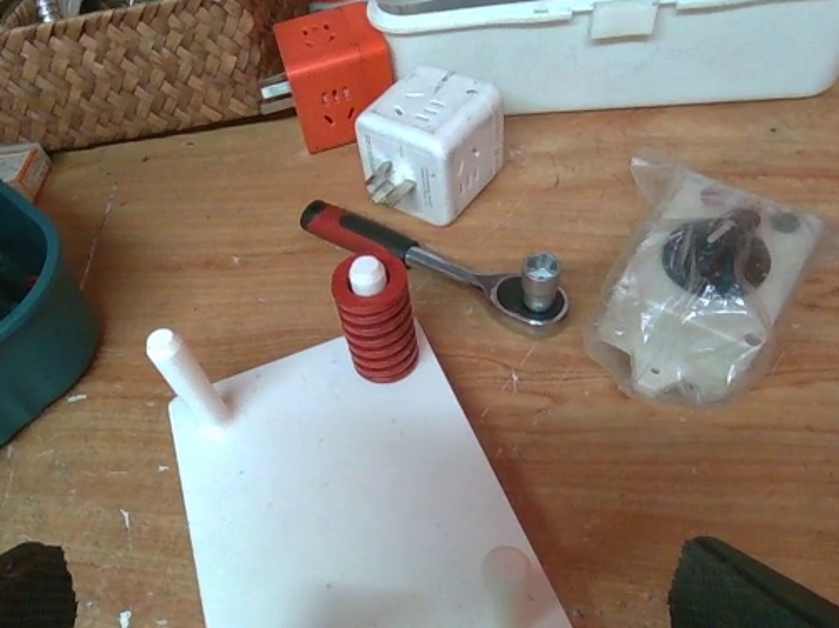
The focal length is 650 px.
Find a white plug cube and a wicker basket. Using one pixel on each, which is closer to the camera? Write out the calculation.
White plug cube: at (429, 144), depth ≈ 30.8 cm
Wicker basket: at (87, 55), depth ≈ 38.6 cm
Compare the depths: 30.8 < 38.6
Closer: white plug cube
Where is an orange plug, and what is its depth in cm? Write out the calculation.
Pixel: (334, 72)
Opposite edges: (290, 90), (392, 60)
Apparent size = √((392 - 290)² + (90 - 60)²) = 106 px
Real size ≈ 6.1 cm
Depth = focal length × real size / apparent size = 650 × 6.1 / 106 = 37.4 cm
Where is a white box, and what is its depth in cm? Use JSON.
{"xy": [621, 19], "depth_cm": 32.7}
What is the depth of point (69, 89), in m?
0.40
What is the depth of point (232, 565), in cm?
24.4
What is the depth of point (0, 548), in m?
0.28
